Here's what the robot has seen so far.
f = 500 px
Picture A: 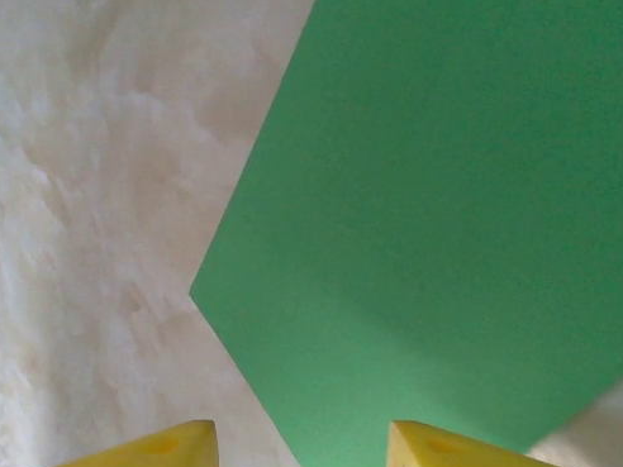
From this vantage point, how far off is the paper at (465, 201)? about 10.3 cm
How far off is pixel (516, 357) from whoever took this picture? about 10.0 cm
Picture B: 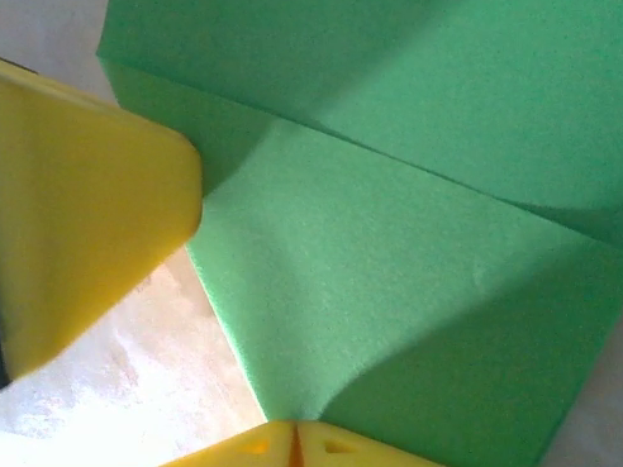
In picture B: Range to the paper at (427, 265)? about 7.1 cm
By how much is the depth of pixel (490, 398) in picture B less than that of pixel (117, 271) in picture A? 12.3 cm
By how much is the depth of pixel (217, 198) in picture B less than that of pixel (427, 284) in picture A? 2.1 cm
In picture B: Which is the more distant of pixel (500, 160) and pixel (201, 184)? pixel (201, 184)
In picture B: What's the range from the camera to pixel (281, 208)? about 8.3 cm
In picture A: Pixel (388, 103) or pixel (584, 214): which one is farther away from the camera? pixel (388, 103)
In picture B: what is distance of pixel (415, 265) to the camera about 7.2 cm
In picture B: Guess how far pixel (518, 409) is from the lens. about 6.8 cm
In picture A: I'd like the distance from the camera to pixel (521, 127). about 9.5 cm
